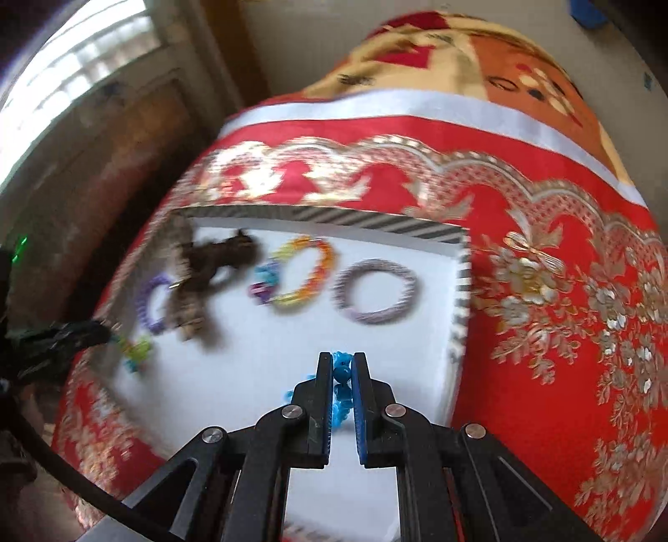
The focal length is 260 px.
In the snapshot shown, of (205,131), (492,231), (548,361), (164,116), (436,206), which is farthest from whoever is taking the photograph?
(205,131)

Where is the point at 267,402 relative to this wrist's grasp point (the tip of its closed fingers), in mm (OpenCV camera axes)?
(-50, 40, 40)

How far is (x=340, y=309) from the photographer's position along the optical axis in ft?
0.635

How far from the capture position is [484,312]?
0.173 metres

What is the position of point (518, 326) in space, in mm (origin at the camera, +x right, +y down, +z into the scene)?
(140, 23, 161)

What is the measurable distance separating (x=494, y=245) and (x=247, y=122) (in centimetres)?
39.1

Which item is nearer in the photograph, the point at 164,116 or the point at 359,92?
the point at 359,92

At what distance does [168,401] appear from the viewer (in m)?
0.182

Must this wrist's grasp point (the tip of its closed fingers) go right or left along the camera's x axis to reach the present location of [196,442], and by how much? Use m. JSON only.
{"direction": "left", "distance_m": 0.039}

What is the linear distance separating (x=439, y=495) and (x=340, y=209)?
19.8 cm

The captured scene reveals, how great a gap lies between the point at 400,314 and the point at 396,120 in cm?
22.8

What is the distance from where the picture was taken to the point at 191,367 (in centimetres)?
19.5

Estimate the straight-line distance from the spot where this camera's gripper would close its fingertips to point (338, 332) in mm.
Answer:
58

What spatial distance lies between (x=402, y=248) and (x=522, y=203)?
144 millimetres

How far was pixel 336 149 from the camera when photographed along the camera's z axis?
26.3 cm

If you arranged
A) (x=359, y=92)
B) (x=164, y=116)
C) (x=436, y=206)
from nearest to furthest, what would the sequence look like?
1. (x=436, y=206)
2. (x=359, y=92)
3. (x=164, y=116)

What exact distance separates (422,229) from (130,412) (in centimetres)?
32.6

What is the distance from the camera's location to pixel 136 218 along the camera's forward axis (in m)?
0.414

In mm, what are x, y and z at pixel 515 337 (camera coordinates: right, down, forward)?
(135, 31, 158)

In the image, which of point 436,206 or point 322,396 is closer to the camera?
point 322,396

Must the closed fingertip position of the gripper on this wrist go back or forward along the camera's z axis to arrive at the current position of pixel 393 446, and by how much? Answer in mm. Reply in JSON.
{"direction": "back", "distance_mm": 67}

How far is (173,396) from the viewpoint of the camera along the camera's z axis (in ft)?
0.602

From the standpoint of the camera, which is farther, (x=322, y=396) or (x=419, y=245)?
(x=419, y=245)

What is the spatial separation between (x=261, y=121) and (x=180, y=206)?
18.3 cm

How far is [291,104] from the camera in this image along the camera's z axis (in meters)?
0.302

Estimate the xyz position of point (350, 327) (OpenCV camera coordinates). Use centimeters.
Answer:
(1.0, 2.3, 18.6)

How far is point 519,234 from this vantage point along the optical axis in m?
0.196
